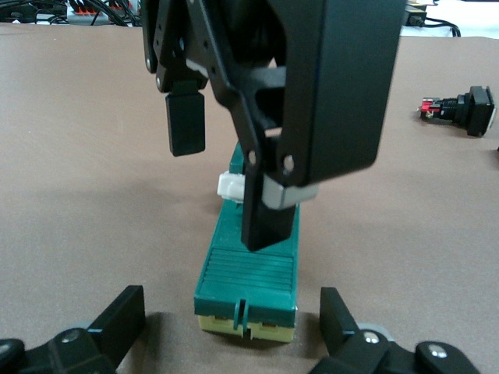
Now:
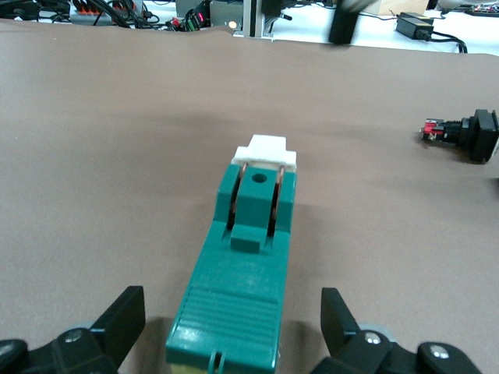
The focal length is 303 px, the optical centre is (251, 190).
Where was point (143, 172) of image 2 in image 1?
[154, 157]
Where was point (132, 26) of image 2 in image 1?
[129, 25]
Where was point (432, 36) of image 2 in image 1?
[425, 22]
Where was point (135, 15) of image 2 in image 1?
[131, 13]
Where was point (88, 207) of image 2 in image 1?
[105, 190]
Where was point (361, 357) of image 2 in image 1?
on the gripper
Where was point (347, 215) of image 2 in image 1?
[351, 188]
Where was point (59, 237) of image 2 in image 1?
[81, 217]
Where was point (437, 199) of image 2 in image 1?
[436, 171]
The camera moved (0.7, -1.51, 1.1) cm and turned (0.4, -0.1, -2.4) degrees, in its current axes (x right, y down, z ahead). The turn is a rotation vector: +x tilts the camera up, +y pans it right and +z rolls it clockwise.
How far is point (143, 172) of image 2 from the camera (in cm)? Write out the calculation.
Same point in image 1: (154, 157)
Lens distortion: small
Without the rotation = (154, 157) rotated by (-0.4, 0.1, 2.4) degrees = (156, 155)
Disparity in y = 155 - 172 = -17 px
Pixels from centre = 155 - 190 = -35 px
Depth = (focal length * move down - pixels from centre * move ahead) / disparity = (303 * (-1.51) - (-35) * 1.1) / (-17) = (-457.53 - (-38.5)) / (-17) = -419.03 / (-17) = 24.6 cm
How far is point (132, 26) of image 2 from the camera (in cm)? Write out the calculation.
Same point in image 1: (129, 25)
Lens distortion: small
Without the rotation = (129, 25) rotated by (-0.4, 0.1, 2.4) degrees = (137, 23)
Disparity in x = 137 - 132 = 5 px, too small to triangulate
Depth by eye: about 66.4 cm
